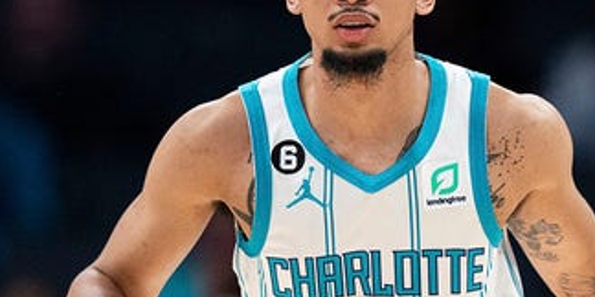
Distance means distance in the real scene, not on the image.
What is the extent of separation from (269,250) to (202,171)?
0.85 ft

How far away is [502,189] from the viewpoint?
10.0 metres

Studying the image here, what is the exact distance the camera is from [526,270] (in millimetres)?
18314

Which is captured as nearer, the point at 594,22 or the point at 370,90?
the point at 370,90

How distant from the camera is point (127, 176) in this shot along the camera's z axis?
1949 centimetres

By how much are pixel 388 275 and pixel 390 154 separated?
348 millimetres

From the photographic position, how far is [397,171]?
9904mm

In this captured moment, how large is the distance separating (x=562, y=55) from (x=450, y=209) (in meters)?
9.75

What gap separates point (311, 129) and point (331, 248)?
0.36 metres

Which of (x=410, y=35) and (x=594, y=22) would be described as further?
(x=594, y=22)

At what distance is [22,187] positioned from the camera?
61.2 feet

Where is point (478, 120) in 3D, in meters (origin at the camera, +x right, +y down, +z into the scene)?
(0.46, -0.07, 10.09)

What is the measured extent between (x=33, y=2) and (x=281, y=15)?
1.50 metres

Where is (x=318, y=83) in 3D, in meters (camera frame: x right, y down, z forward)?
(0.05, -0.17, 10.09)

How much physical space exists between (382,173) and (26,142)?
8.92 meters

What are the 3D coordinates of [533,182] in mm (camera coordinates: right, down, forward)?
(598, 86, 10045)

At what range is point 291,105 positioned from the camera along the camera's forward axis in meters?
10.1

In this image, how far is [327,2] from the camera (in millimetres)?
9702

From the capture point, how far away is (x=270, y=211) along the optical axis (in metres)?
9.85

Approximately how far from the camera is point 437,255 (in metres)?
9.86
